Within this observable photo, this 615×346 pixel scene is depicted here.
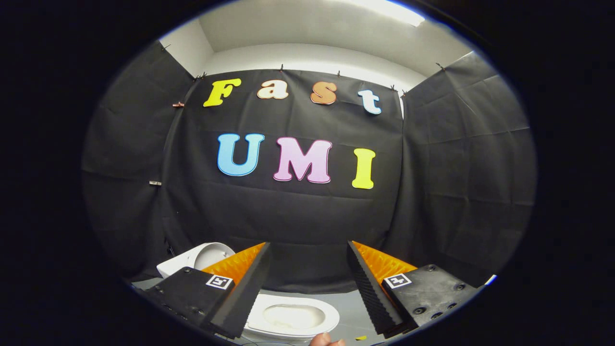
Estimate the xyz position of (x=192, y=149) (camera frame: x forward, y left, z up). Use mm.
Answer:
(860, 865, 215)

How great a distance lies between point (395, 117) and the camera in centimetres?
109.0

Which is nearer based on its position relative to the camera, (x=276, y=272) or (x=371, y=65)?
(x=276, y=272)

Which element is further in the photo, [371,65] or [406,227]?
[371,65]

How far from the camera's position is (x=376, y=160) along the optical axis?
104.6cm

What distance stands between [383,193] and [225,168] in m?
1.113

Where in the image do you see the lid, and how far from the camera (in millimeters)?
(211, 253), 437 millimeters

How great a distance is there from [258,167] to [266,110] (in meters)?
0.470

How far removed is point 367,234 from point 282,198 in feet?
2.253

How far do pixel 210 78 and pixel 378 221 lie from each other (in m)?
1.999

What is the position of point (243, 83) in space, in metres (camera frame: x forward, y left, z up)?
(0.937, 0.553, 0.847)

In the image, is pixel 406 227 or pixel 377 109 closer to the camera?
pixel 406 227

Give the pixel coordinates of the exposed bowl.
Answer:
(290, 318)

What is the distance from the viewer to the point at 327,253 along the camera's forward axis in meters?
0.974

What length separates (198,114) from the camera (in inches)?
34.08

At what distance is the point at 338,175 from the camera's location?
1007 mm

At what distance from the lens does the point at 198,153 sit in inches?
34.25

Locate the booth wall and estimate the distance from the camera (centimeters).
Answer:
[298,216], 95.9 centimeters

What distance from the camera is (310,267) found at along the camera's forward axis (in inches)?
37.66

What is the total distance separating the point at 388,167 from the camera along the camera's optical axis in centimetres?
105.4
